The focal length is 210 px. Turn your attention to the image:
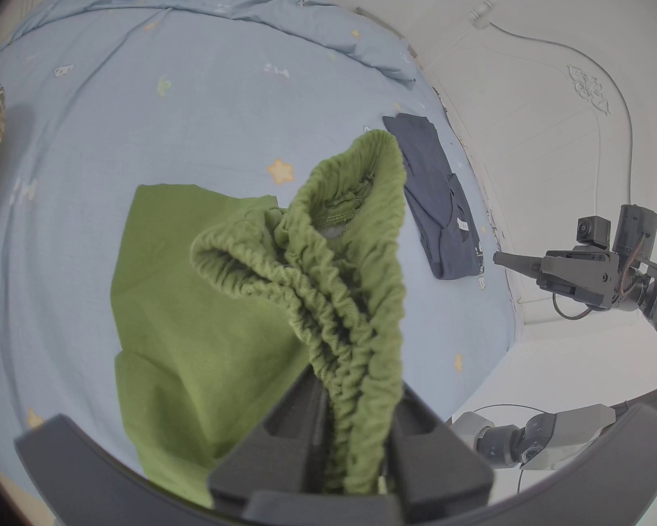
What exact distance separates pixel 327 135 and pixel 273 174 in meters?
0.137

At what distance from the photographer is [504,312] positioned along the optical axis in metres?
0.491

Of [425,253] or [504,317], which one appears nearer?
[425,253]

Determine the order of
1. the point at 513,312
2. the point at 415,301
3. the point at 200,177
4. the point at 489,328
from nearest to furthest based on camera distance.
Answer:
1. the point at 200,177
2. the point at 415,301
3. the point at 489,328
4. the point at 513,312

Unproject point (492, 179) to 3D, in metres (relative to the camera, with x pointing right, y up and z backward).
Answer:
(0.603, 0.306, -0.600)

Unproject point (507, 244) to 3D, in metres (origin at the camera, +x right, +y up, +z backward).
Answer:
(0.624, 0.057, -0.578)

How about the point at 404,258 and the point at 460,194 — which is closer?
the point at 404,258

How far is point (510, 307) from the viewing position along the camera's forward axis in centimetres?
52.8

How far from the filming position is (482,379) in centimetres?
36.9

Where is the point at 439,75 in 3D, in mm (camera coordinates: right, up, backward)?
(527, 925, -708)

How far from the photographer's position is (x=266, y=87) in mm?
275

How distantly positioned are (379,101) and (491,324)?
0.645 m

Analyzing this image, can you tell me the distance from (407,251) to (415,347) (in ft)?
0.513

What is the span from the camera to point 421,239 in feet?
1.178

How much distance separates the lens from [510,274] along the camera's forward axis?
56.8 cm

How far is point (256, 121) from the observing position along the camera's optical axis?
0.255m

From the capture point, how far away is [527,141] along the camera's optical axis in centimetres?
45.4

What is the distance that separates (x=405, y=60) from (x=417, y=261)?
727 mm

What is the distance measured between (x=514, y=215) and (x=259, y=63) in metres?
0.845

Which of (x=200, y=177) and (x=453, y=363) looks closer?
(x=200, y=177)

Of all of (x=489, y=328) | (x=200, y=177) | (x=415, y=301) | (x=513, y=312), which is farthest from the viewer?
(x=513, y=312)

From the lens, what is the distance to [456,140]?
25.14 inches

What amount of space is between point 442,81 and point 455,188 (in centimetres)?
74.7
